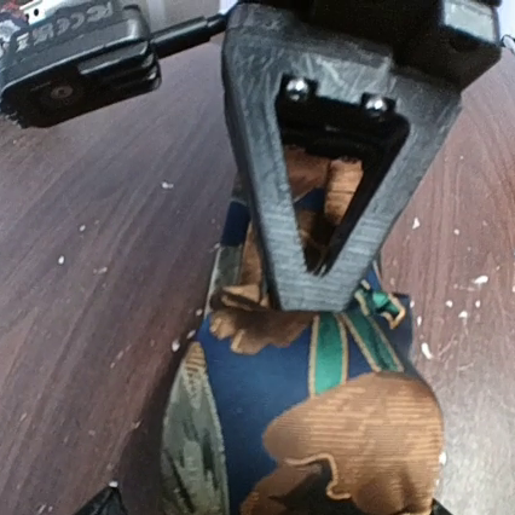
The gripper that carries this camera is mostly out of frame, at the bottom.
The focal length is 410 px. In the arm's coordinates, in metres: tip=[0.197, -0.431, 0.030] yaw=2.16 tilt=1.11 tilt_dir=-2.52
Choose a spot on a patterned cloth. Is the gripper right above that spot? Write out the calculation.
Patterned cloth: pixel (302, 435)
Spot straight below the gripper: (262, 513)
Offset right in the image ≈ 0.009 m
Offset up in the image ≈ 0.011 m
Image right, in the arm's axes = (cos(yaw), sin(yaw)) = (cos(2.16), sin(2.16)) = (-0.556, 0.831)
Image up, in the arm's axes = (-sin(yaw), cos(yaw)) = (-0.831, -0.556)
Move = offset right * image right + offset up * image up = 0.009 * (-0.556, 0.831) + 0.011 * (-0.831, -0.556) = (-0.014, 0.001) m
New position = tip + move = (0.197, -0.431) + (-0.014, 0.001) = (0.183, -0.430) m
Distance to move = sqrt((-0.014)^2 + 0.001^2) = 0.014 m
Lined up (within 0.02 m)? 0.014 < 0.02, so yes
